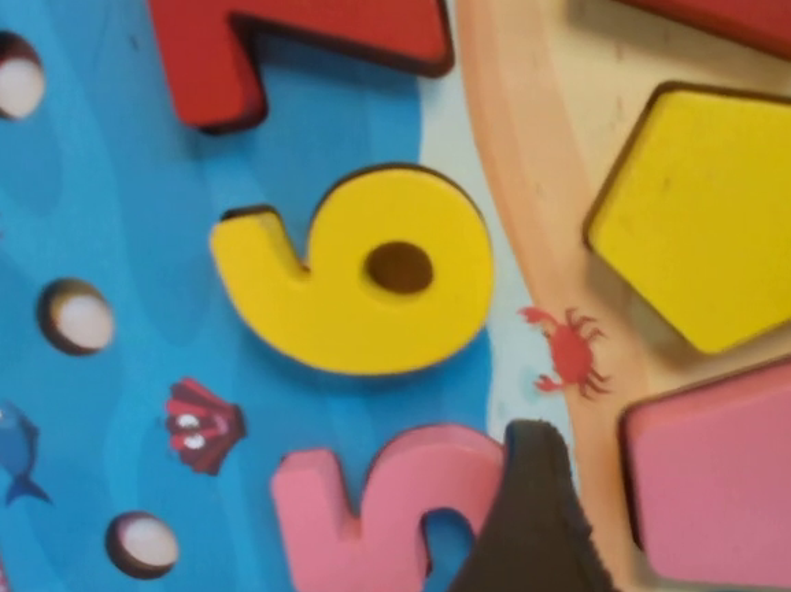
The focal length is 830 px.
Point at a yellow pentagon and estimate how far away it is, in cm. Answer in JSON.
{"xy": [727, 213], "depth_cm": 11.1}
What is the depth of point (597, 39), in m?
0.11
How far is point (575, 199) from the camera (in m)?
0.12
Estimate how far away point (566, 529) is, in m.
0.08
